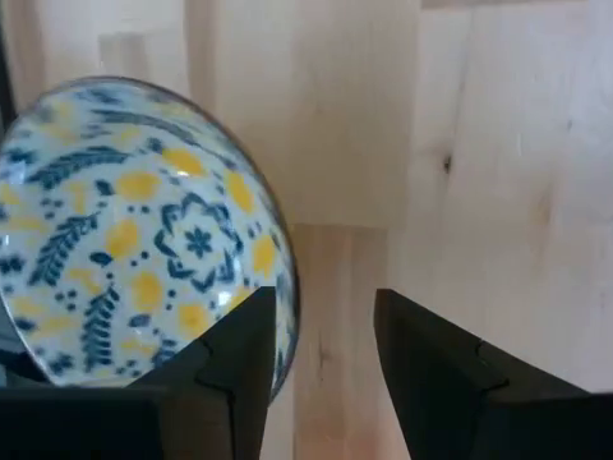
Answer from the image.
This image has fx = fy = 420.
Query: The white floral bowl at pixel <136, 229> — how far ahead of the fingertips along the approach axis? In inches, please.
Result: 2.2 inches
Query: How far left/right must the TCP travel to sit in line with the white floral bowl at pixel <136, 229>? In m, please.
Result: left: 0.072 metres
